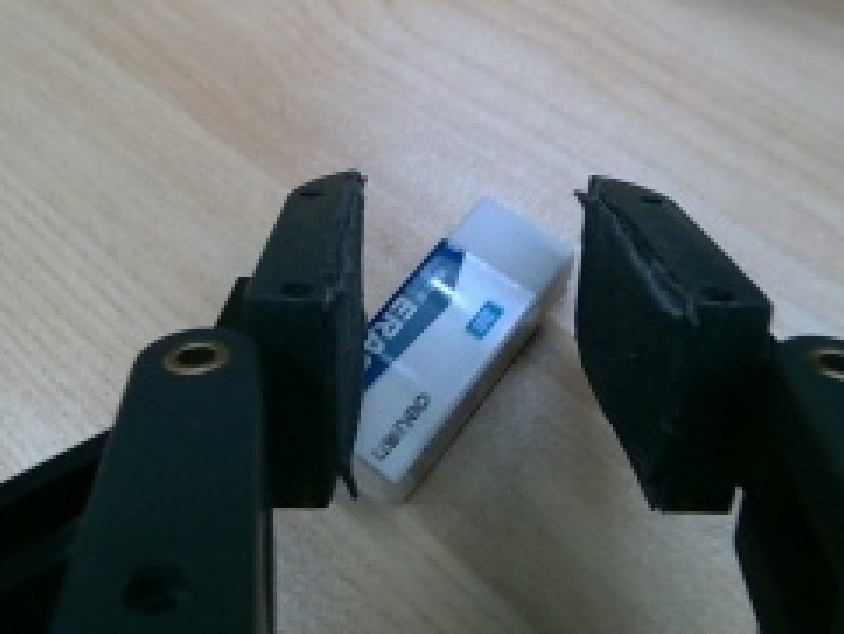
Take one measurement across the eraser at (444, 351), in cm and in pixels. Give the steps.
Real size ≈ 1.9 cm
Edge pixels: (382, 304), (491, 386)
Size in the image = √((491 - 382)² + (386 - 304)²) = 136 px
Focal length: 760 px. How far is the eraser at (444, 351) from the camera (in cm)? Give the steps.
Distance = focal length × real size / size in the image = 760 × 1.9 / 136 = 10.6 cm
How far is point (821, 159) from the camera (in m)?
0.129
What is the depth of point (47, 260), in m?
0.132
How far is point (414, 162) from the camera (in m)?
0.136
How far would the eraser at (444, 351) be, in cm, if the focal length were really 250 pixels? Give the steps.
Distance = focal length × real size / size in the image = 250 × 1.9 / 136 = 3.5 cm
